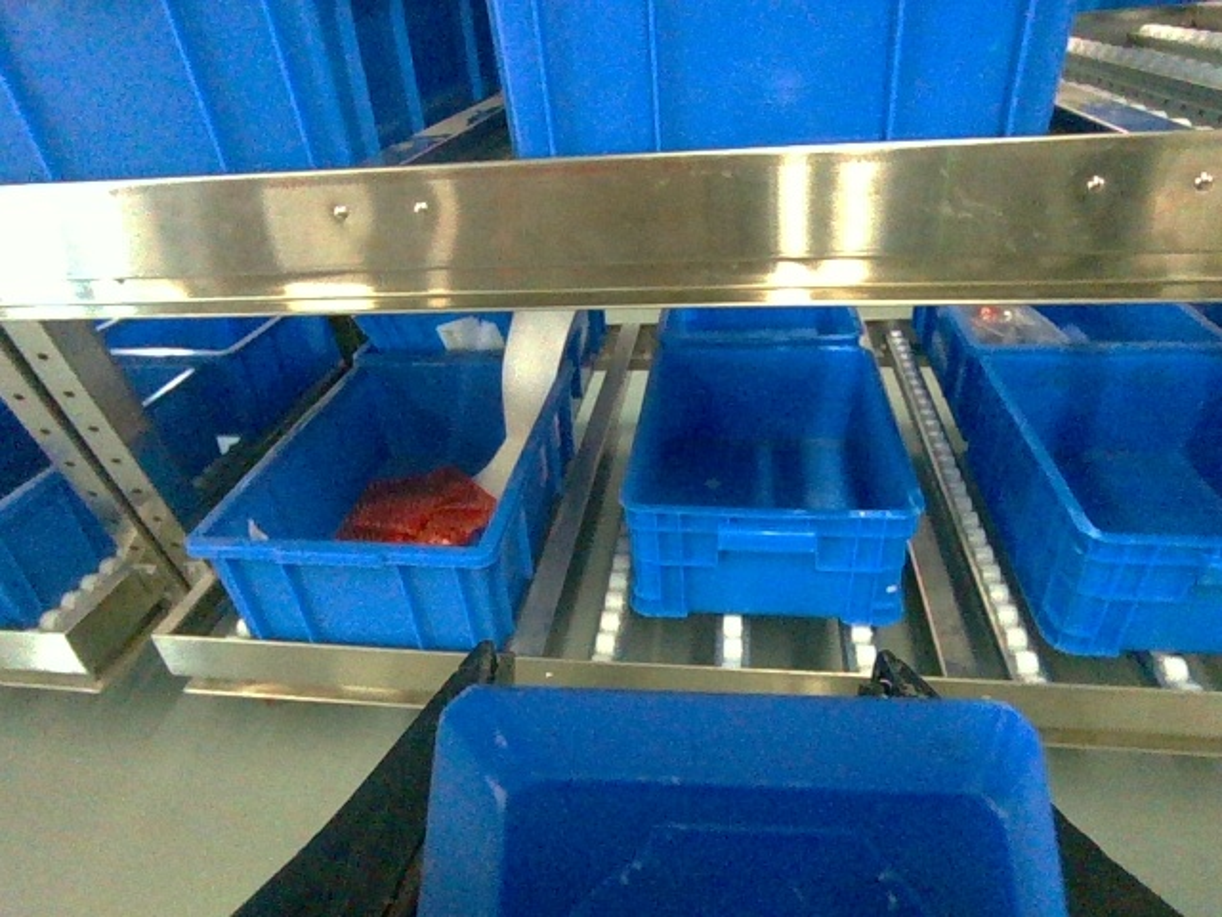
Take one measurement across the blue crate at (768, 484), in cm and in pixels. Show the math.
True size ~ 31.7 cm
Edges: (625, 482), (917, 487)
Size in pixels = sqrt((917 - 625)**2 + (487 - 482)**2) = 292 px
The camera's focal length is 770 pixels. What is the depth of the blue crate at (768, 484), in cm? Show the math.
Depth = focal length * true size / size in pixels = 770 * 31.7 / 292 = 83.6 cm
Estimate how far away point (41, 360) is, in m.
0.834
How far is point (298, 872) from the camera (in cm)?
6.5
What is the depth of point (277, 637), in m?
0.921
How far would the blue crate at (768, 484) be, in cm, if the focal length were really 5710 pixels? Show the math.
Depth = focal length * true size / size in pixels = 5710 * 31.7 / 292 = 619.9 cm
